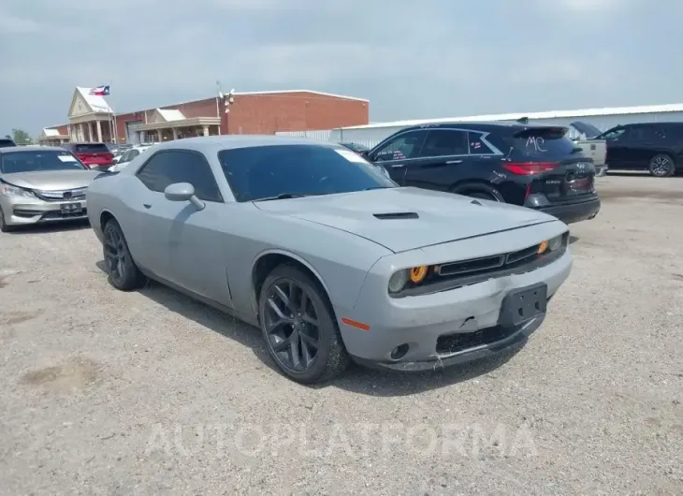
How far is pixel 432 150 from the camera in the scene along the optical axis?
740 centimetres

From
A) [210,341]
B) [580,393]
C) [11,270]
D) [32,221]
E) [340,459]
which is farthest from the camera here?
[32,221]

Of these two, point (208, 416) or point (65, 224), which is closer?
point (208, 416)

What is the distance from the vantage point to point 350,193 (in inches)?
168

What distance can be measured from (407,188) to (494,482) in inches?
105

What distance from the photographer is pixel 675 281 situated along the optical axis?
5.53 m

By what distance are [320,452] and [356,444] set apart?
189mm

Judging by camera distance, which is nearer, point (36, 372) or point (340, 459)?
point (340, 459)

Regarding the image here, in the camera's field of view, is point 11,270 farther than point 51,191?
No

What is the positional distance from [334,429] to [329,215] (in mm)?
1256

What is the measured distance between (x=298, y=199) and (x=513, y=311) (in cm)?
163

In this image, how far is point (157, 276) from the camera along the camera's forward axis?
480 cm

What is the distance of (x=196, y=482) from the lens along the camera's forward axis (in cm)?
254

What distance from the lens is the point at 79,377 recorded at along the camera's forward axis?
11.9 feet

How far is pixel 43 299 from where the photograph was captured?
541 cm

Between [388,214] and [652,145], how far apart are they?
16748 millimetres

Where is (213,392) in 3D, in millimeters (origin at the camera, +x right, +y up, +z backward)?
(-755, -854, -3383)

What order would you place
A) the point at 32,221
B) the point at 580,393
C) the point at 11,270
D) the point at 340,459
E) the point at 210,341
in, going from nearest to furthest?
the point at 340,459 < the point at 580,393 < the point at 210,341 < the point at 11,270 < the point at 32,221

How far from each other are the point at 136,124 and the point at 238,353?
2397 inches

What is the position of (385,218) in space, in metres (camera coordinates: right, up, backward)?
(0.26, 0.18, -3.43)

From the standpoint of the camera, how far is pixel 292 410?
314 cm

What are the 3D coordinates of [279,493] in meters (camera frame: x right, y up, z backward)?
(-0.27, -1.05, -2.45)

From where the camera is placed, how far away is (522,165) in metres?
6.39
